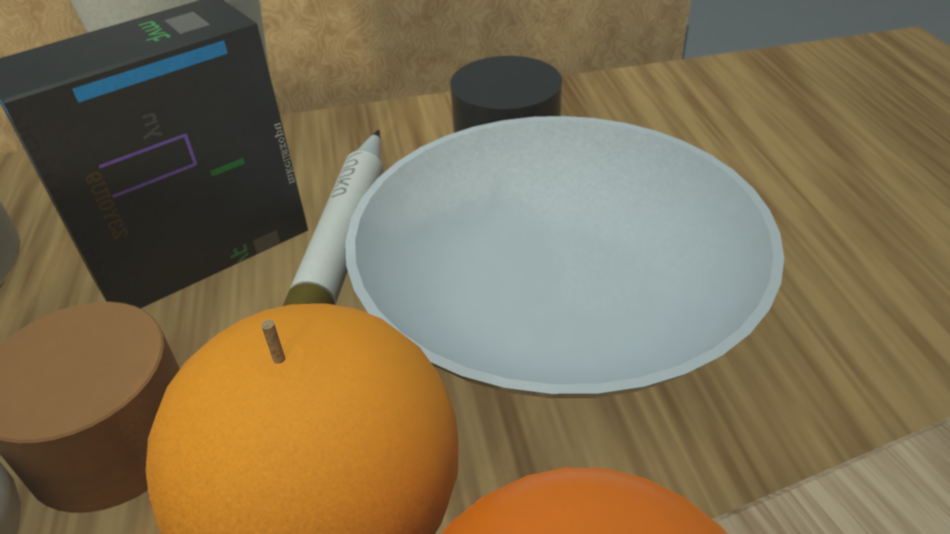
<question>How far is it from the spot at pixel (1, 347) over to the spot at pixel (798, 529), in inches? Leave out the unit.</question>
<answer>8</answer>
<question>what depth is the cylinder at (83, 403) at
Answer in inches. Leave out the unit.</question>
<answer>7</answer>
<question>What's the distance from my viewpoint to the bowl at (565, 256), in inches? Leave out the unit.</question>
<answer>10</answer>
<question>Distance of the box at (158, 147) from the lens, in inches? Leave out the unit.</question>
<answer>9</answer>
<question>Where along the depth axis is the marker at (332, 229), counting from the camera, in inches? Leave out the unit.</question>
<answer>10</answer>
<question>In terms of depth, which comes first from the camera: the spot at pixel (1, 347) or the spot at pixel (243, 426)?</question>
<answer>spot at pixel (243, 426)</answer>
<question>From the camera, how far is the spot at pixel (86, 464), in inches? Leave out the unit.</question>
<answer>7</answer>
